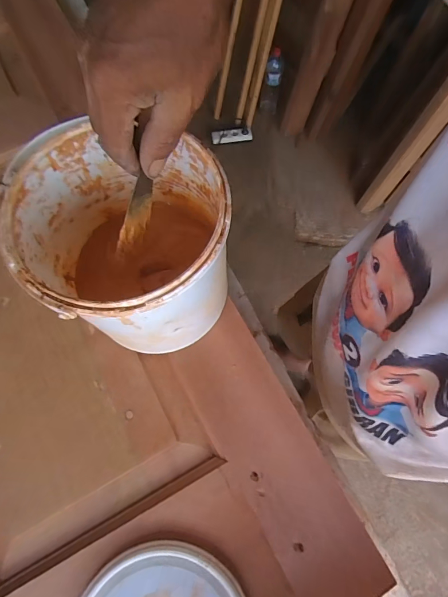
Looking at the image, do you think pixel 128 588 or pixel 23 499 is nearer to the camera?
pixel 128 588

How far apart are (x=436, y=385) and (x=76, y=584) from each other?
39.6 centimetres

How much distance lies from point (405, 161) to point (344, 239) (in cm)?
36.4

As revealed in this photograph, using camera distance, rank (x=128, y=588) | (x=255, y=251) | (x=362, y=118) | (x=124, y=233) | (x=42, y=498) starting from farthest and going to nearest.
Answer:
(x=362, y=118)
(x=255, y=251)
(x=42, y=498)
(x=128, y=588)
(x=124, y=233)

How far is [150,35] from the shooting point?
18.6 centimetres

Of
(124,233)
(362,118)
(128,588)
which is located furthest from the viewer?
(362,118)

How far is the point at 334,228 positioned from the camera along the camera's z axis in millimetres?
1472

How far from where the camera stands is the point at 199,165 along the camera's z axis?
0.315 metres

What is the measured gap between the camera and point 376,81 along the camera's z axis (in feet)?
4.854

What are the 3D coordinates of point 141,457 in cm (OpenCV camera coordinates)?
(-9.4, 18.1, 39.1)

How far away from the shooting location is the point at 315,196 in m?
1.575

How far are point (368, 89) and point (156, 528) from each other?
1.792 meters

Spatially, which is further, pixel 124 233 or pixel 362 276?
pixel 362 276

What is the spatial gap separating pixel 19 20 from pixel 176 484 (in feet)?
2.673

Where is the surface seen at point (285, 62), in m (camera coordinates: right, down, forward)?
(0.280, -1.075, 1.544)

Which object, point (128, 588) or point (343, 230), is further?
point (343, 230)

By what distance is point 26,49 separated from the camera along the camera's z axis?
601 millimetres

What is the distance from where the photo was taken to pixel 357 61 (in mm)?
1385

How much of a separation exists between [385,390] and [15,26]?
33.13 inches

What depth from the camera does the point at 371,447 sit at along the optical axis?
0.477m

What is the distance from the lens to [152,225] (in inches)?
16.39

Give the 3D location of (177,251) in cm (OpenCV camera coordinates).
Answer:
(-5.4, -5.5, 40.0)

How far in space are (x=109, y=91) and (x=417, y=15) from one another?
160.9 centimetres
